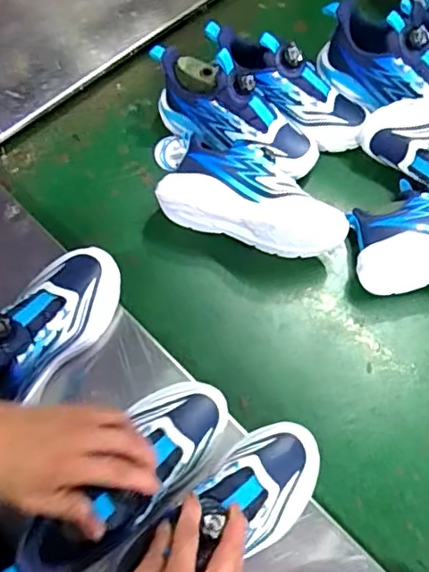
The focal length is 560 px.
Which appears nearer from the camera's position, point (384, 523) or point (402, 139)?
point (384, 523)

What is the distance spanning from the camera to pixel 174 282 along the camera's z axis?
0.70 m

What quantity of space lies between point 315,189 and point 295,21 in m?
0.34

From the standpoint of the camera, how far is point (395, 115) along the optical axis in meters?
0.71

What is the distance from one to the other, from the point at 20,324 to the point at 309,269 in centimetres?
34.8

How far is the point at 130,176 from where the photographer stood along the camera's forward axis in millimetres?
758

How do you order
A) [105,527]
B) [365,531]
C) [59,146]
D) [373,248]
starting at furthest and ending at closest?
[59,146], [373,248], [365,531], [105,527]

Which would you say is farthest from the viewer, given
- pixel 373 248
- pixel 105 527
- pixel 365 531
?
pixel 373 248

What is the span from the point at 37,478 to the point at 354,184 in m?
0.52

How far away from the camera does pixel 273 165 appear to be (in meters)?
0.69

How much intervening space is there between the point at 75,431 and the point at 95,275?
0.20 metres

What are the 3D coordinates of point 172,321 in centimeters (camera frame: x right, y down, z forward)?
(-4.7, 4.0, 67.6)

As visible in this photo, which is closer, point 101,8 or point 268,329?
point 268,329

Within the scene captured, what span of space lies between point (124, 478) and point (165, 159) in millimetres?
458

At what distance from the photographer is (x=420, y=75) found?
0.70m

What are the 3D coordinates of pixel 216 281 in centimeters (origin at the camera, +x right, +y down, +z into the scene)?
(0.6, -0.6, 70.3)

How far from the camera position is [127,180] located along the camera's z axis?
75.4 centimetres

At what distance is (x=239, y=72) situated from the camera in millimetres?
675

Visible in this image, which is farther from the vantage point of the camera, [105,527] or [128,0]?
[128,0]

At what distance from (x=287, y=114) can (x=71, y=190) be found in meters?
0.30

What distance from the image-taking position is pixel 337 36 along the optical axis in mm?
753

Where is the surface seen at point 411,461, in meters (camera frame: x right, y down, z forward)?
(0.225, 0.197, 0.625)

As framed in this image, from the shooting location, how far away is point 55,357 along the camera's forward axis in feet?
1.90
